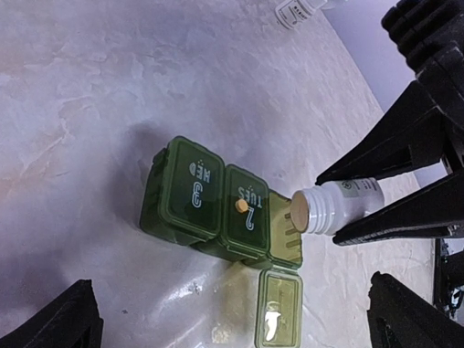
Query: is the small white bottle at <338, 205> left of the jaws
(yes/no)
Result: No.
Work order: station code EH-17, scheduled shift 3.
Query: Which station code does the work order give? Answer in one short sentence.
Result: The station code is EH-17.
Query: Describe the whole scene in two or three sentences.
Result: A black gripper holds a small white bottle tilted toward the open compartment of a green pill organizer. Two closed compartments are marked TUES and WED, and a small orange-tan piece sits on the TUES lid. Another white container is partly visible at the top of the view.
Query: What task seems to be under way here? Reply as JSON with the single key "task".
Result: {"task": "pouring from a small white bottle into an open compartment of a pill organizer"}
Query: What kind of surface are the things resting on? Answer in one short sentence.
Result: They are resting on a pale surface with a mottled, marble-like look.
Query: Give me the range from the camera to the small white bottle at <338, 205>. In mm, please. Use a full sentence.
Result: The small white bottle at <338, 205> sits 149 mm from the camera.
